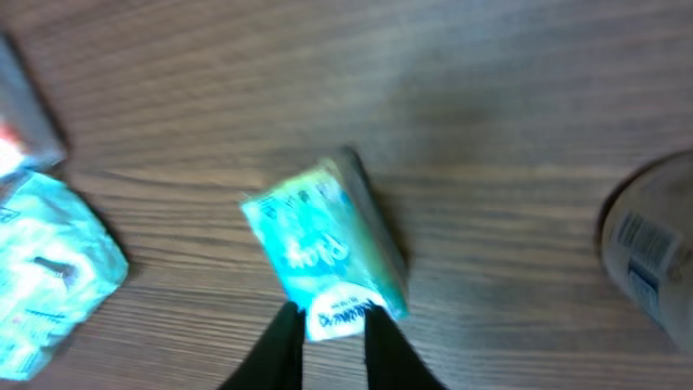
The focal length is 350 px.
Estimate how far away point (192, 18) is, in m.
0.164
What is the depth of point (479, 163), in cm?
15.0
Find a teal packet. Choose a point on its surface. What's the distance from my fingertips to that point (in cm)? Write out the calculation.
Where the fingertips would meet: at (342, 322), depth ≈ 9.5 cm
Teal packet: at (316, 222), depth ≈ 14.3 cm
Ahead = object depth - fingertip depth = 14.3 - 9.5 = 4.8 cm
Right of the fingertips ≈ -1.1 cm
Down from the fingertips ≈ -2.3 cm
Total distance = sqrt(ahead^2 + right^2 + down^2) = sqrt(4.8^2 + (-1.1)^2 + (-2.3)^2) = 5.4 cm
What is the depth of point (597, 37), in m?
0.130
